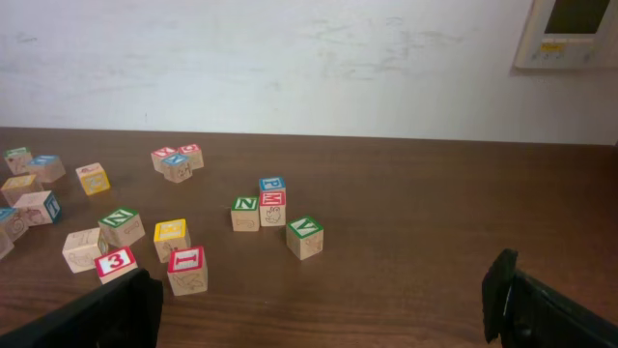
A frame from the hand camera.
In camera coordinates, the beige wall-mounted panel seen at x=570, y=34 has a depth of 19.8 inches.
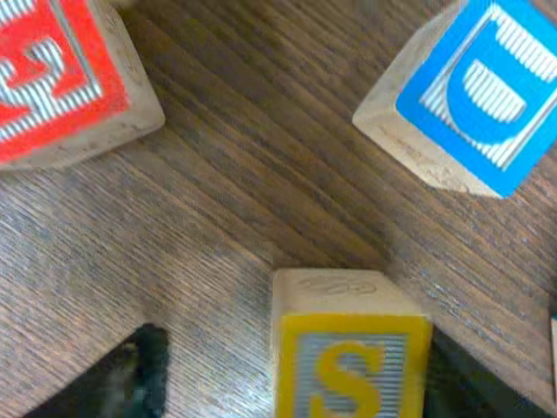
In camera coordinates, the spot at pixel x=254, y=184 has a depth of 4.0 inches.
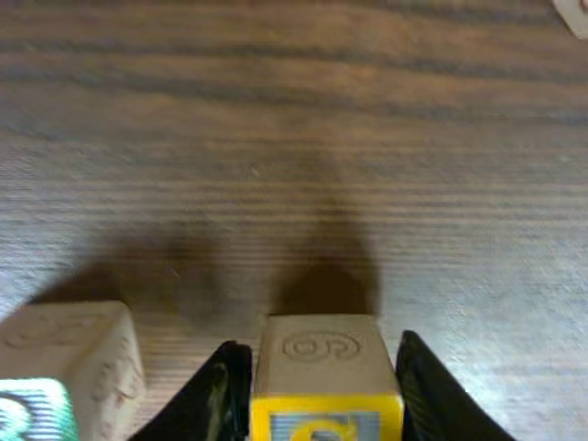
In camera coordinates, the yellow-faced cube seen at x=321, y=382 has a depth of 3.0 inches.
